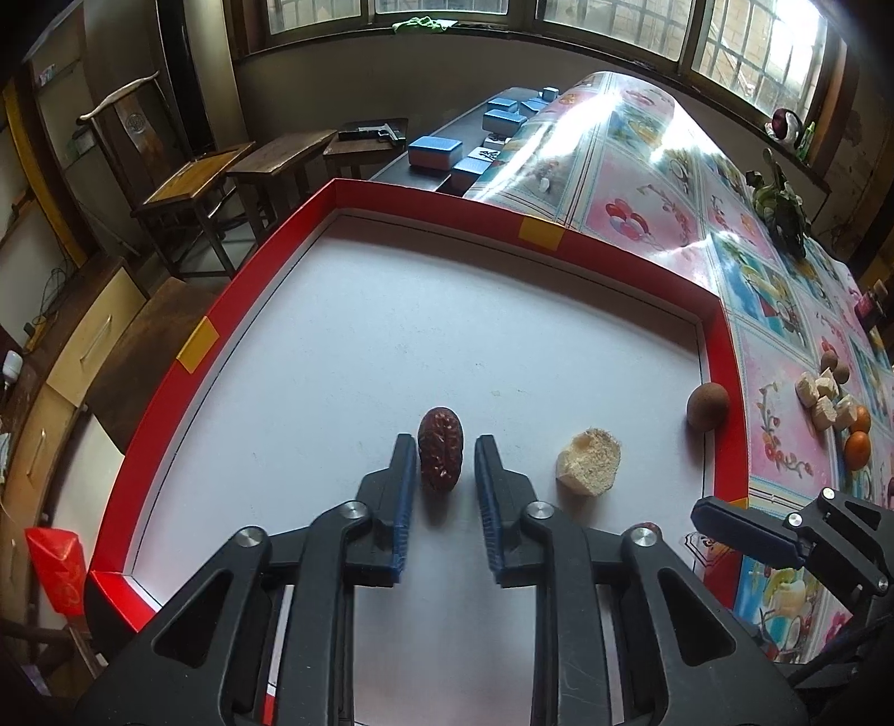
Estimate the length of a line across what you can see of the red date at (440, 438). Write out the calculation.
Physical size ≈ 3.1 cm
Endpoints: (440, 407), (440, 491)
Size in pixels = 491 - 407 = 84 px
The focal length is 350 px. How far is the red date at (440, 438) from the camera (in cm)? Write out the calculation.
Depth = focal length * physical size / size in pixels = 350 * 3.1 / 84 = 12.9 cm
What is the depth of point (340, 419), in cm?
14.0
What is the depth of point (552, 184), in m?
0.230
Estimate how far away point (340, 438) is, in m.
0.136
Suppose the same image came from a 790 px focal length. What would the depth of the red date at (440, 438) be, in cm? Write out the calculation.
Depth = focal length * physical size / size in pixels = 790 * 3.1 / 84 = 29.2 cm
